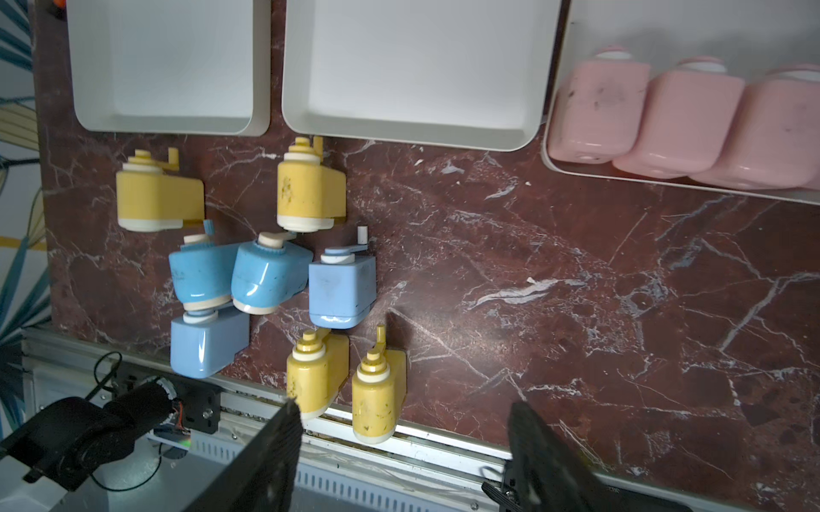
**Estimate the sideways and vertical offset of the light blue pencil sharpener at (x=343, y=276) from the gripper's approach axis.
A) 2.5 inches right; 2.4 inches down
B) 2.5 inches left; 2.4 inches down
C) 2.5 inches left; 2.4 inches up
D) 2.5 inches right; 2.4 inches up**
B)

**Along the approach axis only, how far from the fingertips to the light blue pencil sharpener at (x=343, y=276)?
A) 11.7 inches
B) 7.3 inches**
B)

